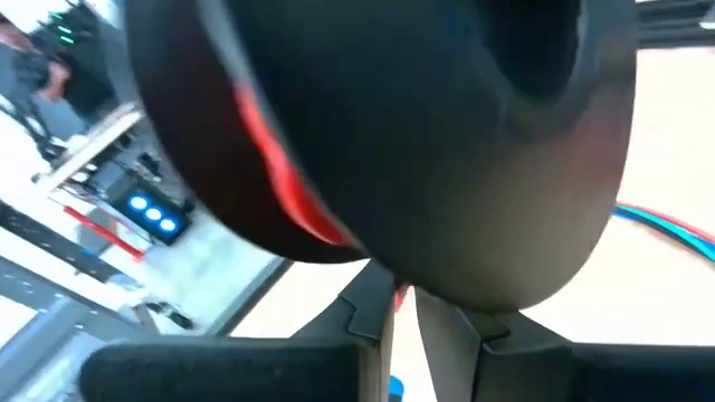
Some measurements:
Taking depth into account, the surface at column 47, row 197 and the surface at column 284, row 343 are 343.3 cm apart.
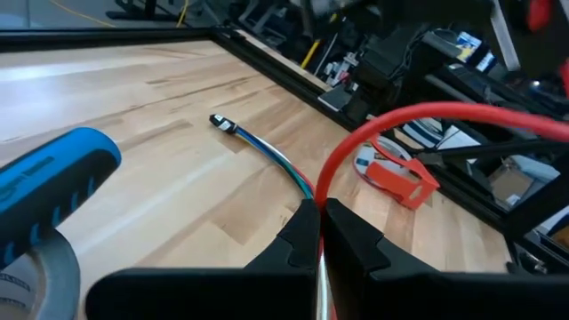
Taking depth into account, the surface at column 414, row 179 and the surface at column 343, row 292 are 41.1 cm apart.
